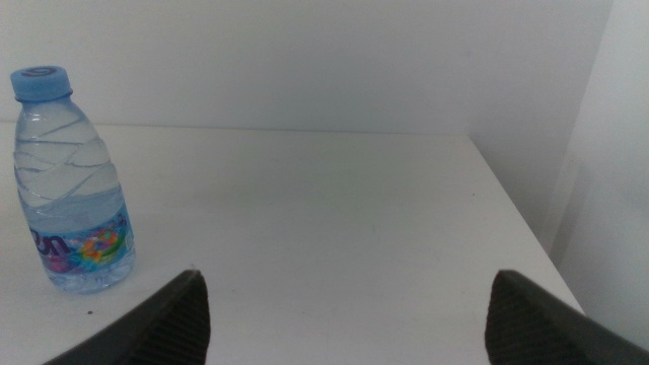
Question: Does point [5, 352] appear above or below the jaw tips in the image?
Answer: below

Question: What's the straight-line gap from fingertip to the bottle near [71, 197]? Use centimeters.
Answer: around 26.0 cm

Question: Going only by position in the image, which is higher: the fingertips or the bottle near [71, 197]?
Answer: the bottle near [71, 197]

